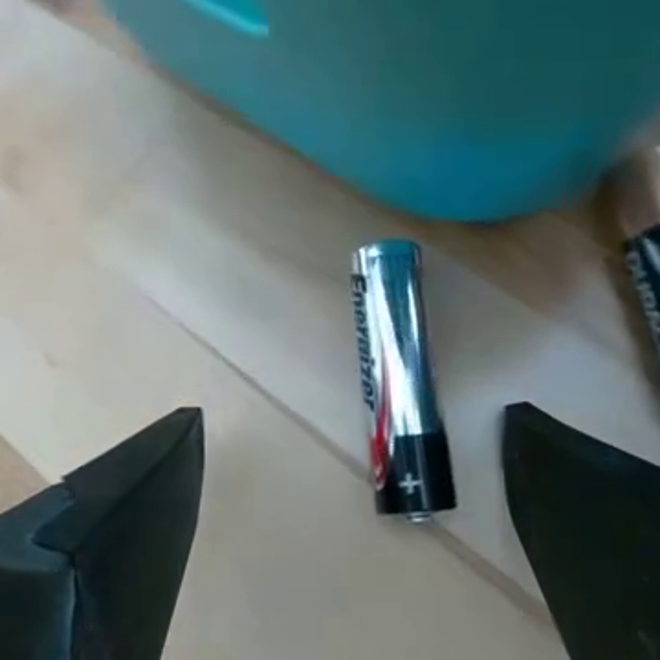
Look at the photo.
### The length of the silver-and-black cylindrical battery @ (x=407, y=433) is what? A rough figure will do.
5cm

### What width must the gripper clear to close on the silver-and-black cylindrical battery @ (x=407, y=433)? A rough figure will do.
1cm

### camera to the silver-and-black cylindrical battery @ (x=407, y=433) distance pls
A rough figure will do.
10cm

